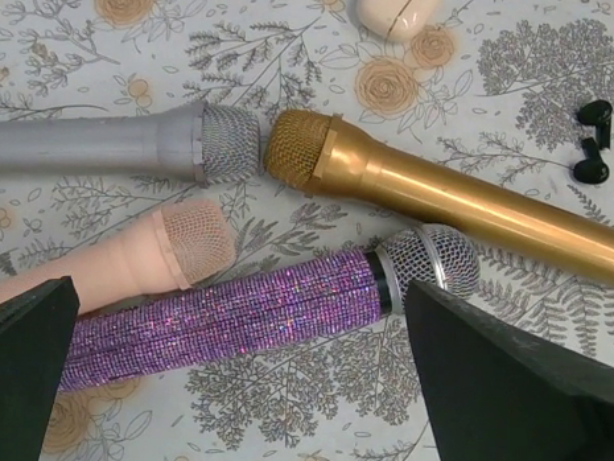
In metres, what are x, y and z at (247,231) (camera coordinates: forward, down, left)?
(0.341, 0.001, 0.037)

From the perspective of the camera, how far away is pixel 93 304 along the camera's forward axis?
0.975 feet

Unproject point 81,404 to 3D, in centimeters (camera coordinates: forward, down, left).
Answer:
(31.4, 10.0, 13.0)

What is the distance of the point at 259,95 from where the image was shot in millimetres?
358

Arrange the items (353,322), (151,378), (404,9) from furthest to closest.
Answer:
(404,9)
(151,378)
(353,322)

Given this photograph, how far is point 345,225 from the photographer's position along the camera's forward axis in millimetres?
345

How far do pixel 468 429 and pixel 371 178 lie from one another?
0.213 metres

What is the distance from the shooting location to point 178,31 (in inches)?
14.30

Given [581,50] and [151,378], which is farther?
[581,50]

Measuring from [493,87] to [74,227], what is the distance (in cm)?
27.5

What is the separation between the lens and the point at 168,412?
317 mm

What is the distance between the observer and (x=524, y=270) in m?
0.348

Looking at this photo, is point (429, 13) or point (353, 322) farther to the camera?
point (429, 13)

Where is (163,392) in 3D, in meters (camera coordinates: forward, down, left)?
(0.319, 0.093, 0.083)

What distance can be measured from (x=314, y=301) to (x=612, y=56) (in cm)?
25.5

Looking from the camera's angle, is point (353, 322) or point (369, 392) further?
point (369, 392)

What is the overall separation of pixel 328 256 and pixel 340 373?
7.0cm

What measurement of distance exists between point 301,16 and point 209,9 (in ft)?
0.201

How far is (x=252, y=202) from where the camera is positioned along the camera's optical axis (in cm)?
34.4

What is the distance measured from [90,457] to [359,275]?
182 mm

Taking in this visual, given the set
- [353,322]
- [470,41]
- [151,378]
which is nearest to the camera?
[353,322]

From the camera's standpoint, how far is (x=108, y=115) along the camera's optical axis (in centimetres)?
34.9

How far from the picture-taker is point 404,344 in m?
0.335
